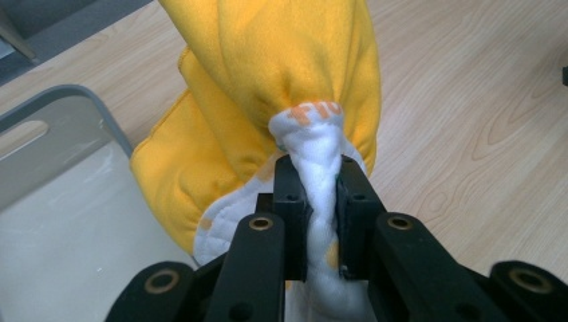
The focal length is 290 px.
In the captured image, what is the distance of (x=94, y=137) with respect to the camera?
1.016 feet

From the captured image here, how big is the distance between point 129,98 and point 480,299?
39.5 cm

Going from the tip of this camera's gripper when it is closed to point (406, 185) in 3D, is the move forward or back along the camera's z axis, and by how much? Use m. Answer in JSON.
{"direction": "forward", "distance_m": 0.183}

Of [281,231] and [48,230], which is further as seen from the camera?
[48,230]

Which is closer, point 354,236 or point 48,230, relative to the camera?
point 354,236

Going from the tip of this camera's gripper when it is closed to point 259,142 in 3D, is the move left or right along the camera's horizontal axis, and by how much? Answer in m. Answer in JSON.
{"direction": "left", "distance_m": 0.020}

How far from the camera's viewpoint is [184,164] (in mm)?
162

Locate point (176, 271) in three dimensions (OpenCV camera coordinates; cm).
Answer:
(-2.2, 2.3, 6.0)

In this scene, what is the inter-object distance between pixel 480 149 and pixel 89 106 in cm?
39.9

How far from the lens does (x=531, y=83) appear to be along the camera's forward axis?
340 millimetres

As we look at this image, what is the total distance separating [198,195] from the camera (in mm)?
146

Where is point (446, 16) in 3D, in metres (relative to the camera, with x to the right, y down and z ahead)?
(0.219, -0.194, 0.388)

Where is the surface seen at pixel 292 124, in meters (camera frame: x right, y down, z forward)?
(0.002, -0.010, 0.081)

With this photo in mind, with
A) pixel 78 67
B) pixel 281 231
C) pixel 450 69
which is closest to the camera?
pixel 281 231

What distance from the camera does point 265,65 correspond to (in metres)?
0.080

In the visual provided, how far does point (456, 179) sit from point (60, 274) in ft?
1.317

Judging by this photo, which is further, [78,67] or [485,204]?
[78,67]

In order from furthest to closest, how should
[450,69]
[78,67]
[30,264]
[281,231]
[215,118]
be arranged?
[78,67] → [450,69] → [30,264] → [215,118] → [281,231]

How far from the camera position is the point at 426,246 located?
63 millimetres

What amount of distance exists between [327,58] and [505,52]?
0.396 m

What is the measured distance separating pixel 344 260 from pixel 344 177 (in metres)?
0.023

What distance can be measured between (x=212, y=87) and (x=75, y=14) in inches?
67.77

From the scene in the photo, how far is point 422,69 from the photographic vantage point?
355 mm

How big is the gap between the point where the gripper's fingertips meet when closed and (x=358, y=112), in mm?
40

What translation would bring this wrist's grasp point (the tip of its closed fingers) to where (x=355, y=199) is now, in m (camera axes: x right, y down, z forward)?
(0.009, 0.003, -0.037)

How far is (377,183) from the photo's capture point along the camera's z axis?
29.9cm

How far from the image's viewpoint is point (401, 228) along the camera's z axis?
0.069 metres
